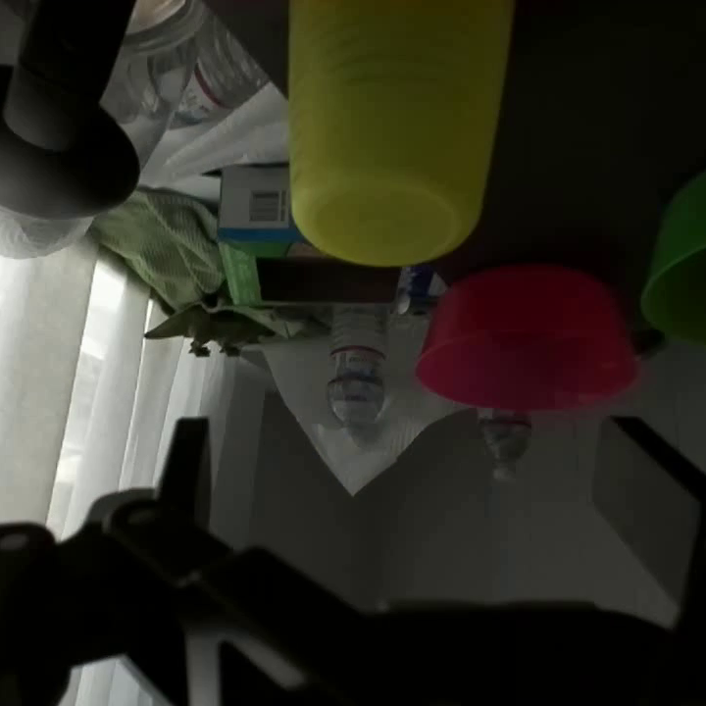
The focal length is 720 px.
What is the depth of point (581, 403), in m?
0.422
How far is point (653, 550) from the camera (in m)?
0.139
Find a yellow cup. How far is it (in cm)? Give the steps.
Pixel: (396, 138)
Edges: (289, 133), (495, 133)
Span in pixels = 495 - 289 = 206 px
True span: about 6.0 cm
Distance from the camera = focal length * true span / span in pixels = 720 * 6.0 / 206 = 21.0 cm
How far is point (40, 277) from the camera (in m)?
0.780
